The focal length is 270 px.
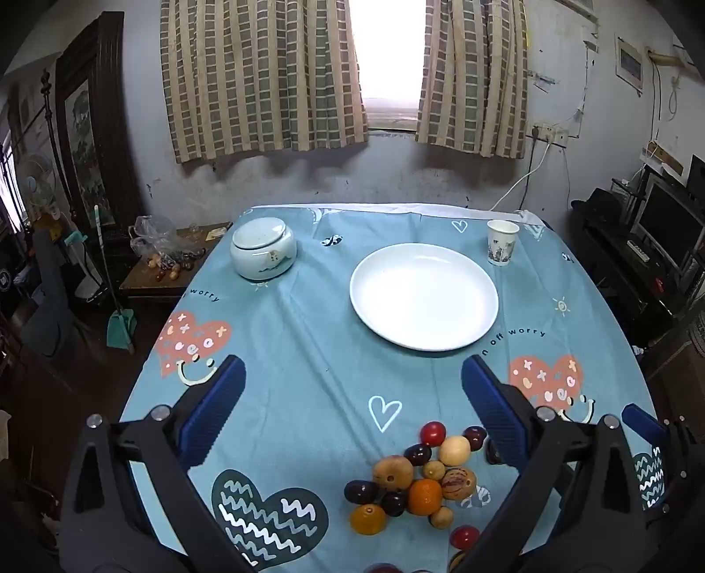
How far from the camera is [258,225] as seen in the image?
19.73 inches

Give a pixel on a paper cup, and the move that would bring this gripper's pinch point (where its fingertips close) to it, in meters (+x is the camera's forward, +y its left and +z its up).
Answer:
(501,243), offset (0.357, -0.304, 0.109)

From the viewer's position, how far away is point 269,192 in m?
1.175

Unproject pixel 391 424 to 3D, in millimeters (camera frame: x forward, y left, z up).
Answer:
(300, -48, -180)

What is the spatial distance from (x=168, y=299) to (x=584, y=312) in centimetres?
134.0

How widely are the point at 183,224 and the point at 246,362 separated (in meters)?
1.276

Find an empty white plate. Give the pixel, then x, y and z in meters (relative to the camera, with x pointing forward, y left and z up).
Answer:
[424, 296], at (0.459, -0.125, -0.030)

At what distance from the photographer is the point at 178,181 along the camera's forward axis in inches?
44.43

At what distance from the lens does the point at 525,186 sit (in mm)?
1026

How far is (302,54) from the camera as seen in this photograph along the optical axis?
2.228 feet

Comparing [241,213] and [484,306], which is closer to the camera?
[484,306]

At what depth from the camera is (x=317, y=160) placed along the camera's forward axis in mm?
1076

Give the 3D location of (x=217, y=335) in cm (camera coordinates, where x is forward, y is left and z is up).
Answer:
(40.1, 22.2, -9.1)

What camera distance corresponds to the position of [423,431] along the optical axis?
27.6cm

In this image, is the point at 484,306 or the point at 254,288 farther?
the point at 254,288

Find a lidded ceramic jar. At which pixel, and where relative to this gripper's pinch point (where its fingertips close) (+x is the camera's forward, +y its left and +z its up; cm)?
(264, 253), offset (33.9, 15.8, 8.2)

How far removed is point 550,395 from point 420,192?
1.019 metres

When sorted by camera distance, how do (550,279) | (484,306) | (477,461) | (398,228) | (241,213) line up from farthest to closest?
(241,213) > (398,228) > (550,279) > (484,306) > (477,461)

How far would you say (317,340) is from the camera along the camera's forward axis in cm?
39.9

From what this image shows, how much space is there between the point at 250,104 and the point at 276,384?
3.443ft
